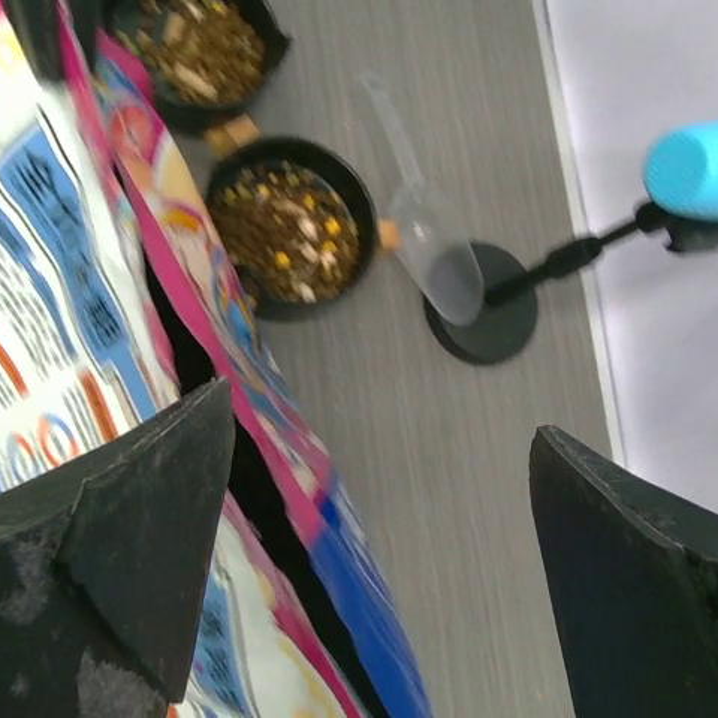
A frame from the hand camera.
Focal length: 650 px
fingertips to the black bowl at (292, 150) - 38 cm
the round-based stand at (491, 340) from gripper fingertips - 42 cm
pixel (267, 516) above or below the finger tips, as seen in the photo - below
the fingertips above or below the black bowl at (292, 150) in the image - below
